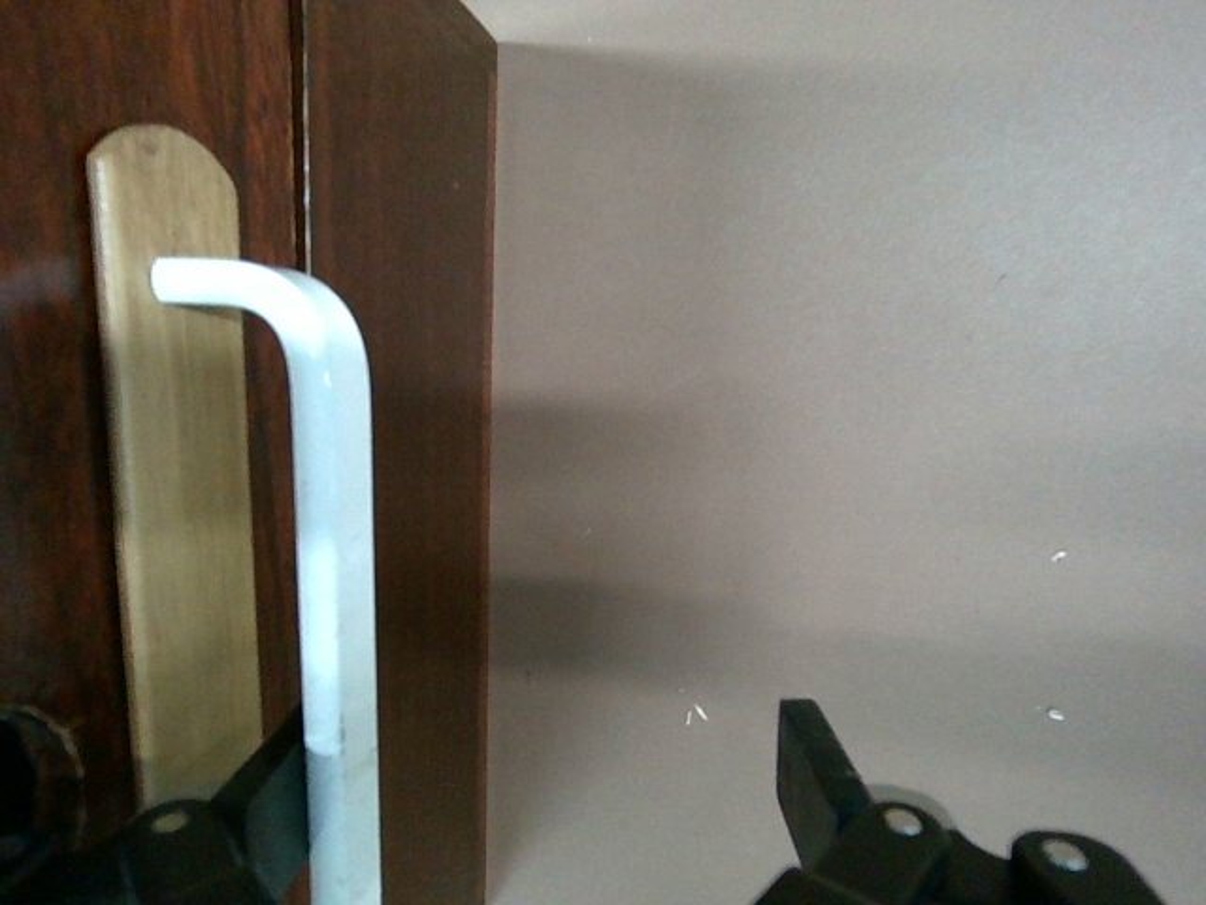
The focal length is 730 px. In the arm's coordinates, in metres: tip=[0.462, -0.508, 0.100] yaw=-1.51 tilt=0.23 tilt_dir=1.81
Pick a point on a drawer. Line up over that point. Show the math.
Drawer: at (174, 472)
Where the gripper would land: (650, 588)
Offset right in the image ≈ -0.055 m
Offset up in the image ≈ 0.066 m
Image right, in the arm's axes = (cos(yaw), sin(yaw)) = (cos(-1.51), sin(-1.51)) = (0.061, -0.998)
Image up, in the arm's axes = (-sin(yaw), cos(yaw)) = (0.998, 0.061)
Move = offset right × image right + offset up × image up = -0.055 × (0.061, -0.998) + 0.066 × (0.998, 0.061) = (0.063, 0.059) m
Target = tip + move = (0.462, -0.508) + (0.063, 0.059) = (0.525, -0.449) m
Length of the move = √(0.063² + 0.059²) = 0.086 m
Lined up before moving (within 0.02 m)? 0.086 ≥ 0.02, so no
